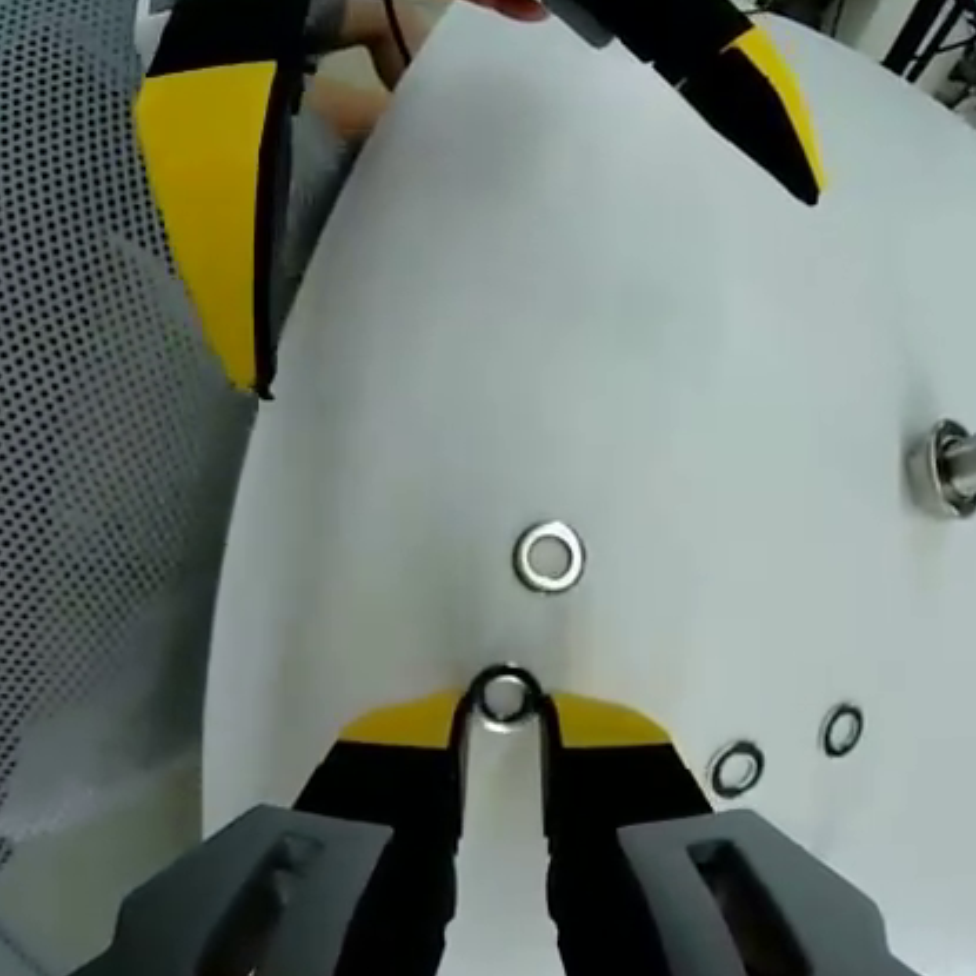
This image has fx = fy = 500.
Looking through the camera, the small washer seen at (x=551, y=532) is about 13.3 cm away.
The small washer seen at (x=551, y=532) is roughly 1.9 cm across.
